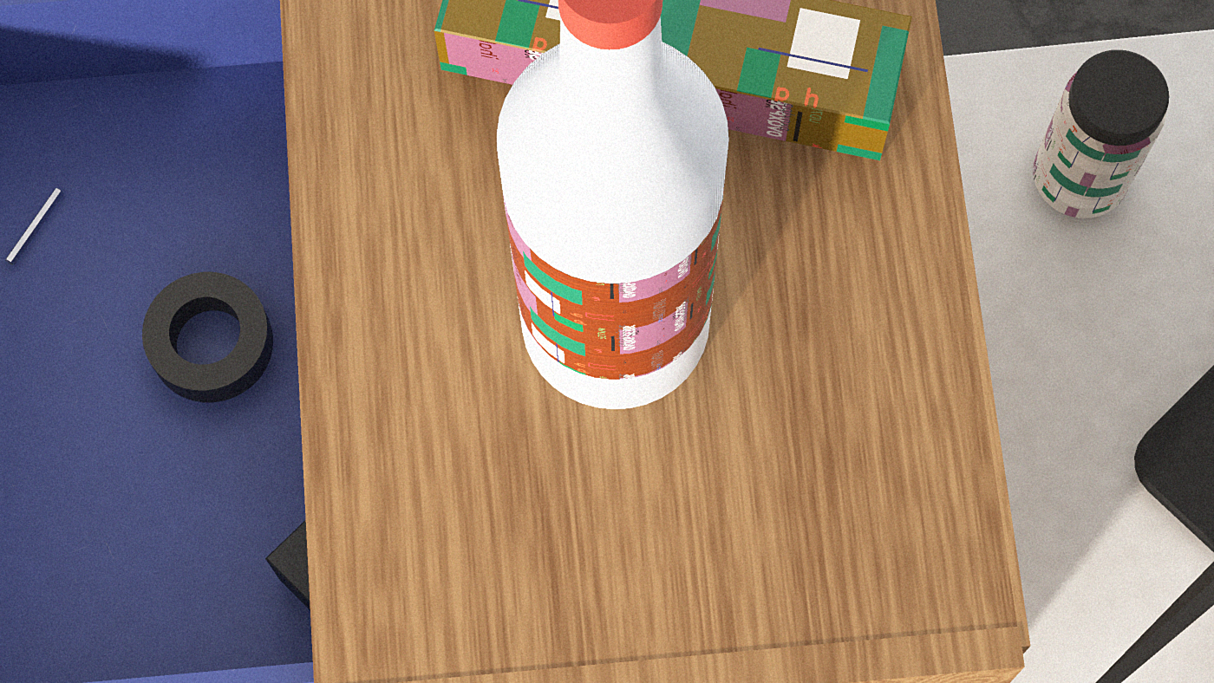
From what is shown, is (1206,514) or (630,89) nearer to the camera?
(630,89)

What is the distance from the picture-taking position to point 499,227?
94.6 cm

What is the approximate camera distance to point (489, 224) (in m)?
0.946

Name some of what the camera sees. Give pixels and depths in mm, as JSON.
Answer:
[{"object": "box", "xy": [740, 48], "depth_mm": 927}, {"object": "jar", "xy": [1100, 133], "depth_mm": 1352}]

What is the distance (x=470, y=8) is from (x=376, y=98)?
0.061m

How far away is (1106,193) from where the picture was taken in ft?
4.683

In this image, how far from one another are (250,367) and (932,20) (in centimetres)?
33.6

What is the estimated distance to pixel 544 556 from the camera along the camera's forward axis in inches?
35.56

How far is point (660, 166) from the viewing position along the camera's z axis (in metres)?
0.724

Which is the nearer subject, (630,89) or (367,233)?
(630,89)

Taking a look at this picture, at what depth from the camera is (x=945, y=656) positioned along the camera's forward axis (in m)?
0.889

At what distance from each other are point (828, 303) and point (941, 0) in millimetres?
1625

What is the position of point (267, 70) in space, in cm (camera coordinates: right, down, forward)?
(-16.1, -12.9, 109.6)

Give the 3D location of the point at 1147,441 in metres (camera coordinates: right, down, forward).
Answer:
(0.331, 0.061, 1.415)

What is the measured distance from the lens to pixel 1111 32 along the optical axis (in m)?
2.483

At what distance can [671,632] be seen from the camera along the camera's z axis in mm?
893

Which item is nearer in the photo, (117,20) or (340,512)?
(340,512)

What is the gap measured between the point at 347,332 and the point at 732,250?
16.0cm
